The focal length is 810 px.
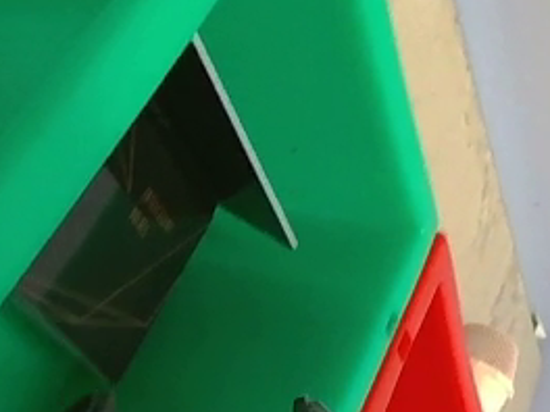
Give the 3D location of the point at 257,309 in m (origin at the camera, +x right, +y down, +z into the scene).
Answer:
(-0.005, 0.027, 0.209)

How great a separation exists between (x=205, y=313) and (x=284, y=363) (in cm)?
2.8

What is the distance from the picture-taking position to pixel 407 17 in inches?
15.01

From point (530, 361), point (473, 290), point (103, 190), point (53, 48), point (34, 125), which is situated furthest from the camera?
point (530, 361)

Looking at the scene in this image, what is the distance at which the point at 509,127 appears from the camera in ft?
1.84

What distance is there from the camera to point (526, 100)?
0.54 metres

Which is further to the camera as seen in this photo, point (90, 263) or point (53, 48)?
point (90, 263)

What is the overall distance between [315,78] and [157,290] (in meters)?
0.07

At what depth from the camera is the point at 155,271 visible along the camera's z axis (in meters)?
0.20

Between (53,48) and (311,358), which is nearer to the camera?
(53,48)

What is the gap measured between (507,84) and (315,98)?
377 mm

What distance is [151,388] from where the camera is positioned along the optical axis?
203 mm

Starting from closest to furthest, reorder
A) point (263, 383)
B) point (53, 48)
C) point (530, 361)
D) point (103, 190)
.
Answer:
point (53, 48) < point (103, 190) < point (263, 383) < point (530, 361)

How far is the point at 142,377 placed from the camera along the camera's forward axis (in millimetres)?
206

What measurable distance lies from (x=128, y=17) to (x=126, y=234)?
0.287ft

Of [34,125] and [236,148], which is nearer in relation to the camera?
[34,125]

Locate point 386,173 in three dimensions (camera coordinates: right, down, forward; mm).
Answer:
(26, -7, 191)

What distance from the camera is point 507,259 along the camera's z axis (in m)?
0.62

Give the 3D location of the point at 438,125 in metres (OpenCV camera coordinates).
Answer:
(0.086, -0.042, 0.438)

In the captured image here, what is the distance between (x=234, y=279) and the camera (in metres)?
0.22

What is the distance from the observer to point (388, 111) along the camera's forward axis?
17.6 centimetres

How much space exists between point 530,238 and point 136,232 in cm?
55.8
